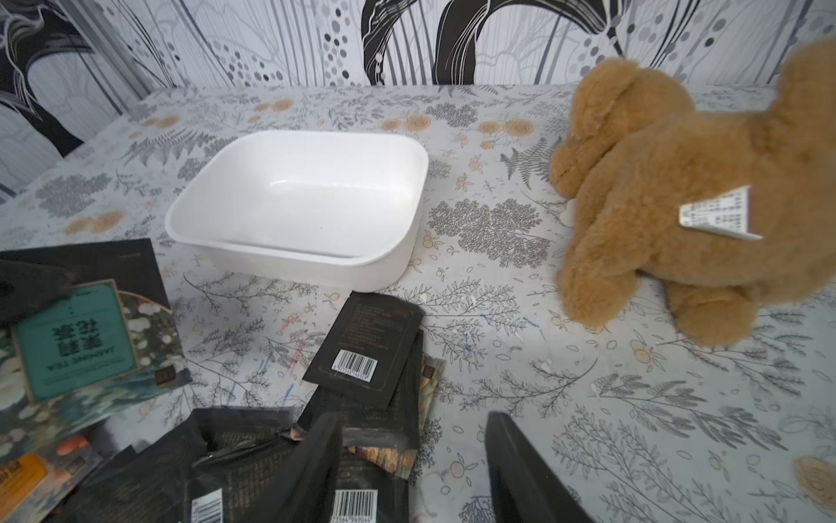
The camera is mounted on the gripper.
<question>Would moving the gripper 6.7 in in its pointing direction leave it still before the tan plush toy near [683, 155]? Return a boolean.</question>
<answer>false</answer>
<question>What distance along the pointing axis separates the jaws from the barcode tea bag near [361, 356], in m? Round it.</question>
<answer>roughly 0.12 m</answer>
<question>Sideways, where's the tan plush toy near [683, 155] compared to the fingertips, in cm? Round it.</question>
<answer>right 15 cm</answer>
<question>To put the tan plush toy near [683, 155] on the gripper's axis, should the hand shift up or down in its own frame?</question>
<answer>up</answer>
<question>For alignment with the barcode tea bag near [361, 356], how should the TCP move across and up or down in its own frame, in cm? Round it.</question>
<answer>left 4 cm, down 8 cm</answer>
